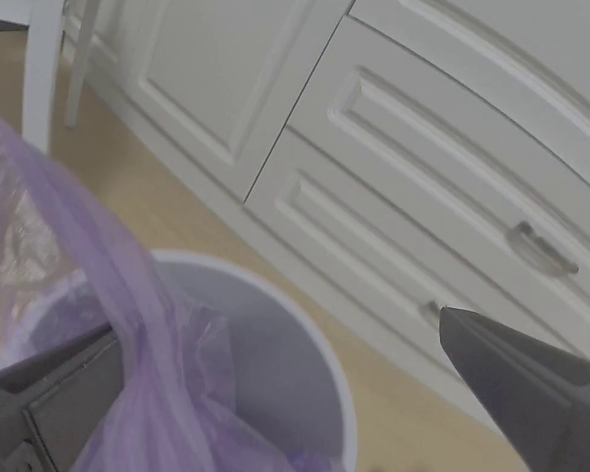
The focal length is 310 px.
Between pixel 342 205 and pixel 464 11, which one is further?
pixel 342 205

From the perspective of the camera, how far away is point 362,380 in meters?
0.54

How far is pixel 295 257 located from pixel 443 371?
0.34 m

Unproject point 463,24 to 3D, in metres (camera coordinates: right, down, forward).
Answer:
(0.204, -0.237, 0.283)

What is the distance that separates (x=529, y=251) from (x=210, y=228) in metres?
0.54

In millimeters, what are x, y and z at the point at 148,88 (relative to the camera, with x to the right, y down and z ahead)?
(-311, -296, 562)

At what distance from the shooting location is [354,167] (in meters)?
0.43

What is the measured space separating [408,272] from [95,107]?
78.0cm

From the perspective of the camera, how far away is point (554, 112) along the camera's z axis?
281mm

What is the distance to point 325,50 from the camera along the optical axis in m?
0.37

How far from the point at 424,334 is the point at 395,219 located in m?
0.22

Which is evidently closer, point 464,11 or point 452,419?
point 464,11

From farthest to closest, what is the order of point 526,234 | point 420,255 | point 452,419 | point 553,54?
point 452,419, point 420,255, point 526,234, point 553,54

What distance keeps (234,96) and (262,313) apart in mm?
363

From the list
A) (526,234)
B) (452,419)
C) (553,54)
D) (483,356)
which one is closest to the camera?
(483,356)

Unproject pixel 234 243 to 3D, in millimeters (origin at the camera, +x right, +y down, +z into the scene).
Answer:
(-118, 16, 609)

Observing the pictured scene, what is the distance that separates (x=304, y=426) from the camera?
9.89 inches

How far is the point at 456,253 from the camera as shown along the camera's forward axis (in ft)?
1.38

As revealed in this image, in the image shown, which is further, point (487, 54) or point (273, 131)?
point (273, 131)

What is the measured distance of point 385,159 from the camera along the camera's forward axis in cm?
40.4

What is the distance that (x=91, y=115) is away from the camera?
0.62 m

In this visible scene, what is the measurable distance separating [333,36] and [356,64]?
50mm

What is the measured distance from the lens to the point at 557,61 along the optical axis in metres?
0.25
